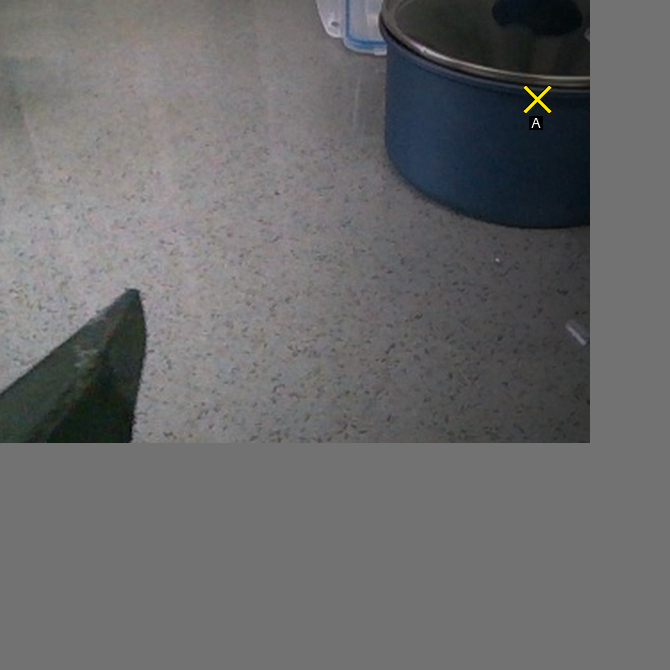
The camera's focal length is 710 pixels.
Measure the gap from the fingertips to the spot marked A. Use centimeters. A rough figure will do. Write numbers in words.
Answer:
Twenty-five centimetres.
